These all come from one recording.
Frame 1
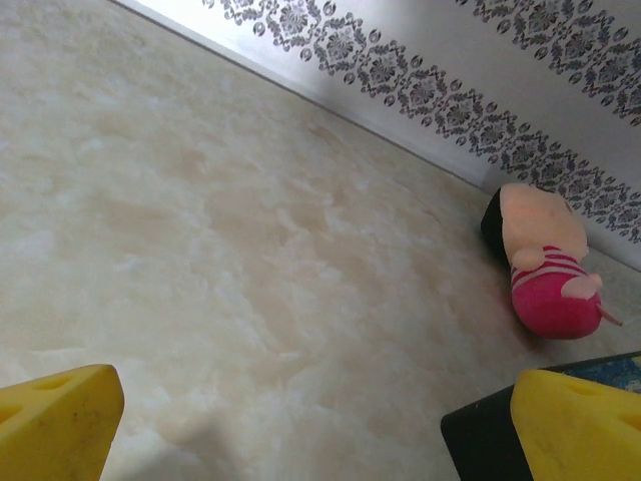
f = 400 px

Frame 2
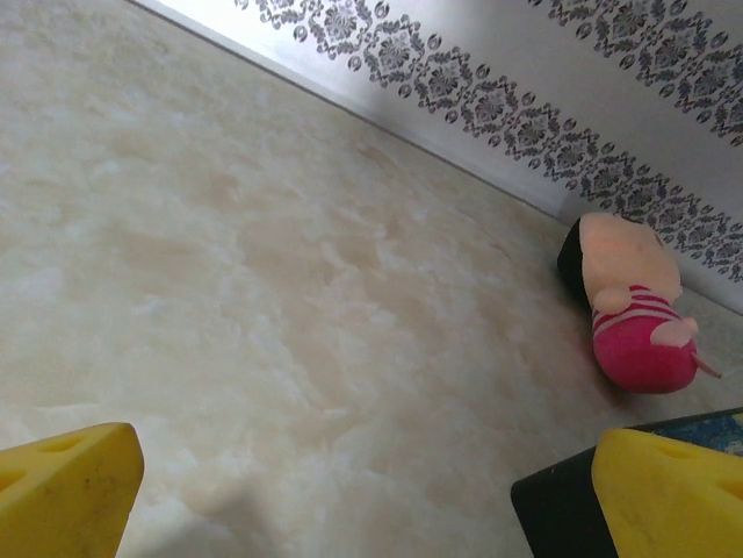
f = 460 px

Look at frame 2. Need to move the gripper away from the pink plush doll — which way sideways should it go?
left
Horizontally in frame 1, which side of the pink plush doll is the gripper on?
left
